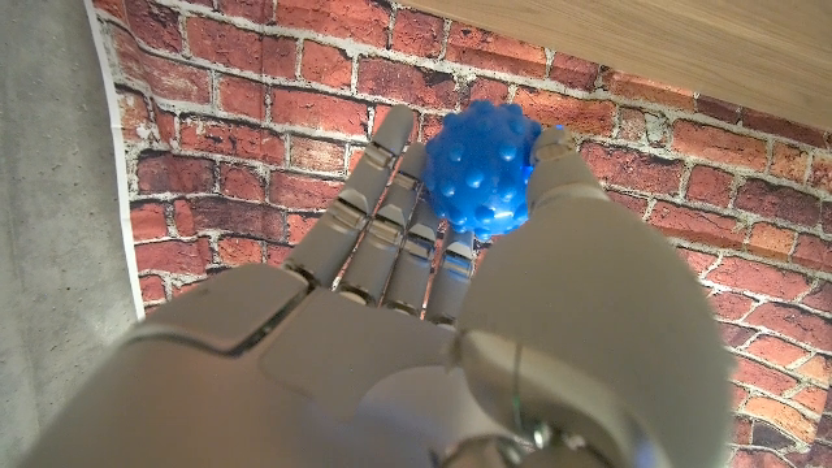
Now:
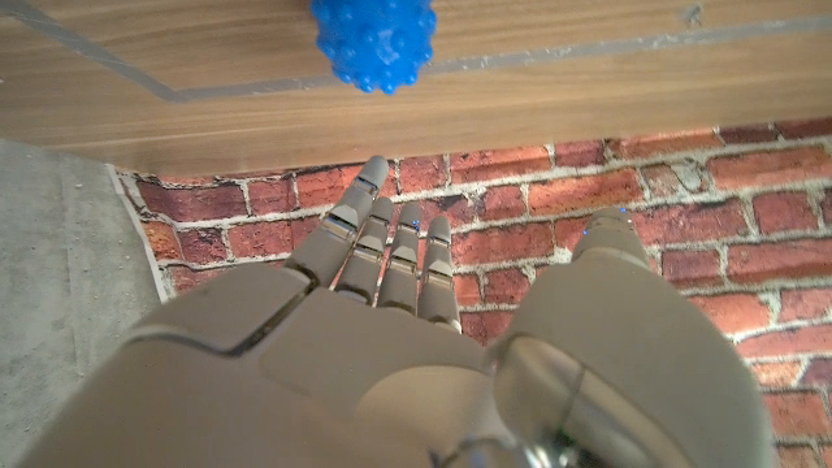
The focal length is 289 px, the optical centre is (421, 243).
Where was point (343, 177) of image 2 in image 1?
[332, 3]
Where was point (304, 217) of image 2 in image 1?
[279, 37]
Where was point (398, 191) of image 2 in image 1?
[387, 45]
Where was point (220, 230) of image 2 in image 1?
[176, 14]
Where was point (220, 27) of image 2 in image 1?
out of view
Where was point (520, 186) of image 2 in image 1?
[509, 86]
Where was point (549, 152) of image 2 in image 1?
[547, 61]
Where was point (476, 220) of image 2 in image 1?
[457, 108]
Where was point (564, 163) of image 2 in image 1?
[557, 77]
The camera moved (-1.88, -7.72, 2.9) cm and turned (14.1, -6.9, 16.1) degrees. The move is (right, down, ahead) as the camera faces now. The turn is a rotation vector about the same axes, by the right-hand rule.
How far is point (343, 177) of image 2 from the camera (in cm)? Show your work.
In image 1: (332, 3)
Lens distortion: small, but non-square pixels can throw off triangulation
Depth ≈ 52.1 cm
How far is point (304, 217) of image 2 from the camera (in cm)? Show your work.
In image 1: (279, 37)
Lens distortion: small, but non-square pixels can throw off triangulation
Depth ≈ 54.4 cm
